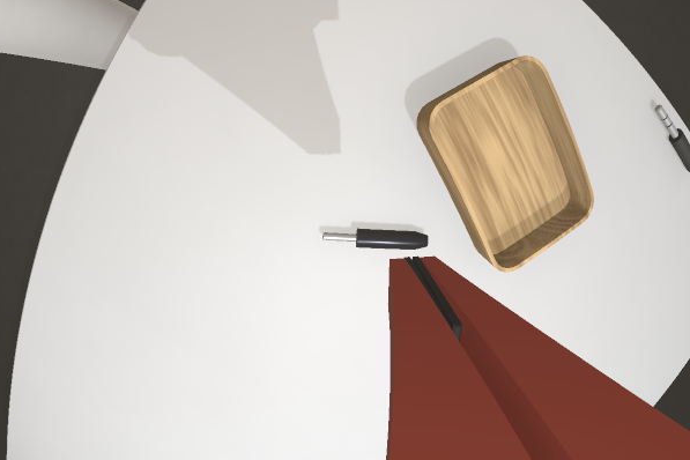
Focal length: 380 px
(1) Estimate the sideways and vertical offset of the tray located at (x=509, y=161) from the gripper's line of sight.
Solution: right: 3.0 in and up: 1.1 in
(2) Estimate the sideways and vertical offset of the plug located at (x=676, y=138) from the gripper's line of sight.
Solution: right: 8.7 in and up: 2.0 in
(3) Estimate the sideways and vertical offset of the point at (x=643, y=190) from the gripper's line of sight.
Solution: right: 7.7 in and up: 0.4 in
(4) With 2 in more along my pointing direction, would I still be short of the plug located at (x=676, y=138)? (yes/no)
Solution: yes
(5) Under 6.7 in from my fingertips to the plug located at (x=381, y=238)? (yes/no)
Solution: yes
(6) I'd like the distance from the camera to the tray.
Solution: 7.6 in
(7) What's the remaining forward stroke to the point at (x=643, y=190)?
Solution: 3.3 in
